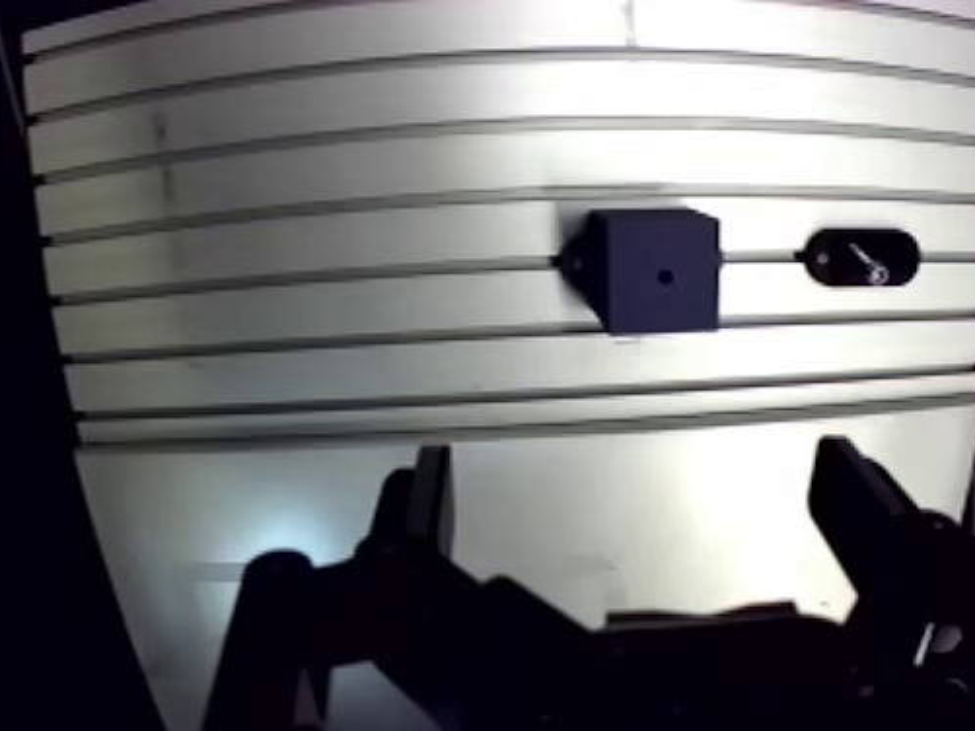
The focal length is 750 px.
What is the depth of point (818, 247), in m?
0.525
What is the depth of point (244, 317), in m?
0.537
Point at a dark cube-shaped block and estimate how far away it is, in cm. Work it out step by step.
Position in the image: (643, 257)
Edge pixels: (637, 211), (641, 334)
Apparent span = √((641 - 637)² + (334 - 211)²) = 123 px
True span ≈ 7.9 cm
Distance from the camera = focal length × true span / apparent span = 750 × 7.9 / 123 = 48.2 cm
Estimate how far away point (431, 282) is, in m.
0.535
